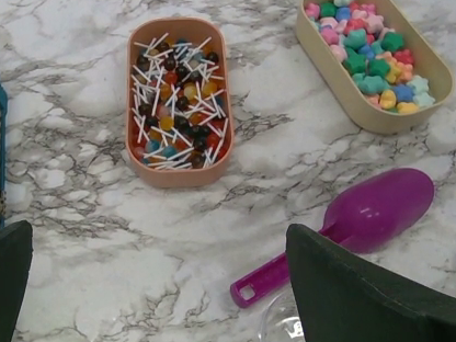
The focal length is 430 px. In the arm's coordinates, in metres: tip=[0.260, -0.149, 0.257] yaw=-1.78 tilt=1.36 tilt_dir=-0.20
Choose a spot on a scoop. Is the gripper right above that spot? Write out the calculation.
Scoop: pixel (350, 224)
Where the gripper would land: (174, 335)
Offset right in the picture ≈ 0.153 m
Offset up in the picture ≈ 0.088 m
Picture right, in the arm's axes = (cos(yaw), sin(yaw)) = (cos(-1.78), sin(-1.78)) = (-0.208, -0.978)
Picture up, in the arm's axes = (-sin(yaw), cos(yaw)) = (0.978, -0.208)
Move = offset right × picture right + offset up × picture up = 0.153 × (-0.208, -0.978) + 0.088 × (0.978, -0.208) = (0.054, -0.168) m
Goal = tip + move = (0.260, -0.149) + (0.054, -0.168) = (0.314, -0.317) m
Distance to move = √(0.054² + (-0.168)²) = 0.176 m
Lined up (within 0.02 m)? 0.176 ≥ 0.02, so no
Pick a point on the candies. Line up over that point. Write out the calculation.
Candies: pixel (372, 47)
Where the gripper would land: (174, 335)
Offset right in the picture ≈ 0.219 m
Offset up in the picture ≈ 0.299 m
Picture right, in the arm's axes = (cos(yaw), sin(yaw)) = (cos(-1.78), sin(-1.78)) = (-0.208, -0.978)
Picture up, in the arm's axes = (-sin(yaw), cos(yaw)) = (0.978, -0.208)
Move = offset right × picture right + offset up × picture up = 0.219 × (-0.208, -0.978) + 0.299 × (0.978, -0.208) = (0.247, -0.276) m
Goal = tip + move = (0.260, -0.149) + (0.247, -0.276) = (0.507, -0.425) m
Distance to move = √(0.247² + (-0.276)²) = 0.370 m
Already lined up (within 0.02 m)? 0.370 ≥ 0.02, so no
